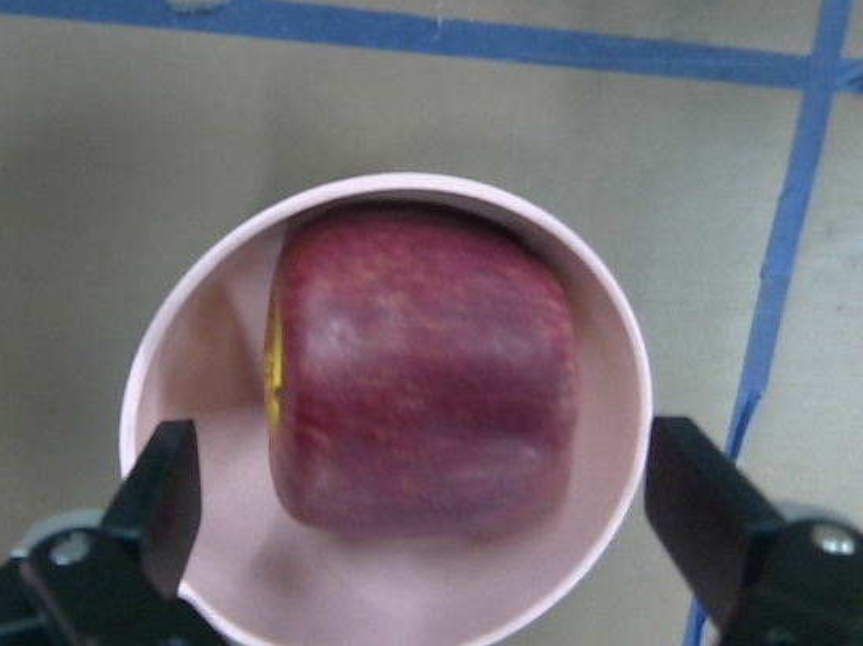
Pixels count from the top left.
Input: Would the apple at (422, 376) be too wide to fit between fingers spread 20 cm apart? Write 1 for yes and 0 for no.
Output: 0
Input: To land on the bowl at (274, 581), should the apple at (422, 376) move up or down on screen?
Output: Down
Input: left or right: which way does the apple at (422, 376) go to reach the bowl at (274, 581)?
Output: Left
